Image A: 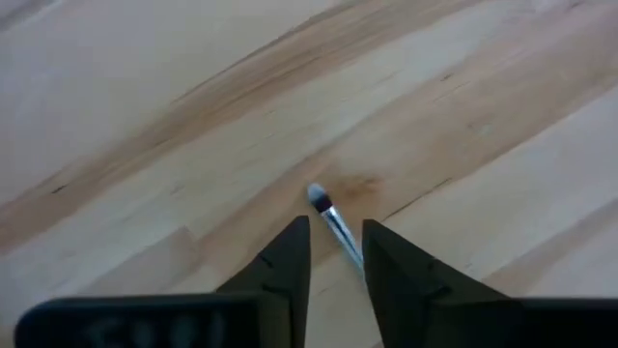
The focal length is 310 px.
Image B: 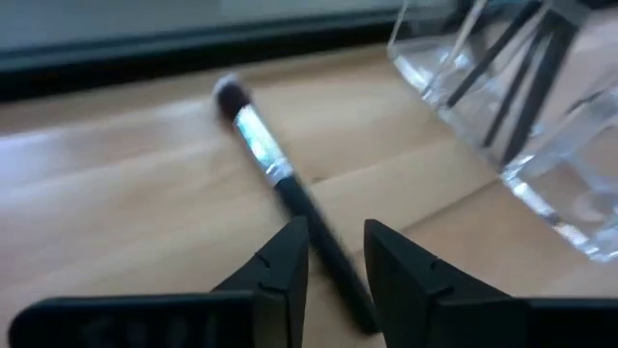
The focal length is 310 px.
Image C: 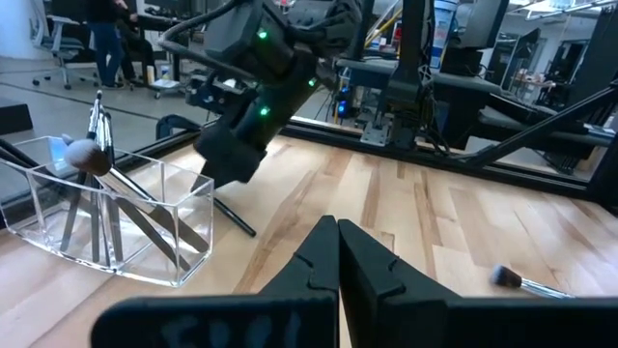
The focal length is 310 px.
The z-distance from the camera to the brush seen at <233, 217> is 35.1 centimeters.
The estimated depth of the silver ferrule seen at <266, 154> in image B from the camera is 15.0 centimeters.
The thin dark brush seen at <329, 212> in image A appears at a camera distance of 13.0 centimeters.
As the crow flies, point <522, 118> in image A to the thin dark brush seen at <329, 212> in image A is 9.1 centimeters.
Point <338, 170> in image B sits 16.2 centimeters from the camera.
